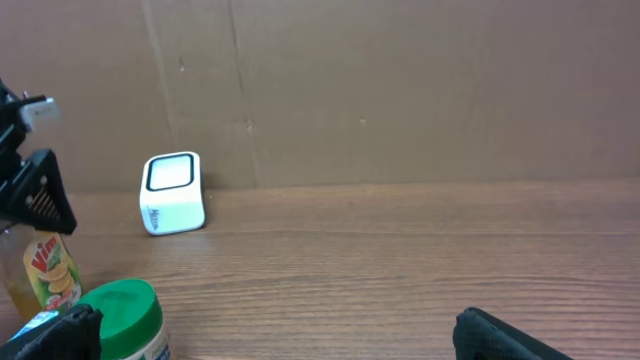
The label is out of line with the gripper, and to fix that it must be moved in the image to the right.
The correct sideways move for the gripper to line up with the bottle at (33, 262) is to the left.
